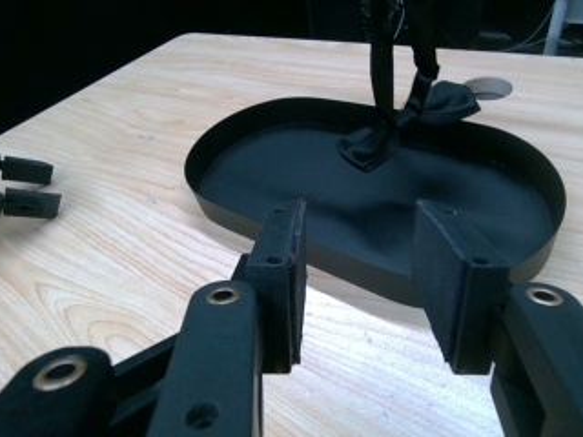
In this image, the depth of the spot at (456, 337) is roughly 3.1 inches.
The distance from the spot at (456, 337) to the spot at (547, 368) is 1.0 inches.
The spot at (77, 124) lies at a distance from the spot at (22, 308) of about 11.8 inches.
The z-distance from the camera to the spot at (363, 117) is 13.8 inches.
The depth of the spot at (22, 308) is 12.0 inches.
Seen from the camera, the spot at (77, 124) lies at a depth of 20.8 inches.
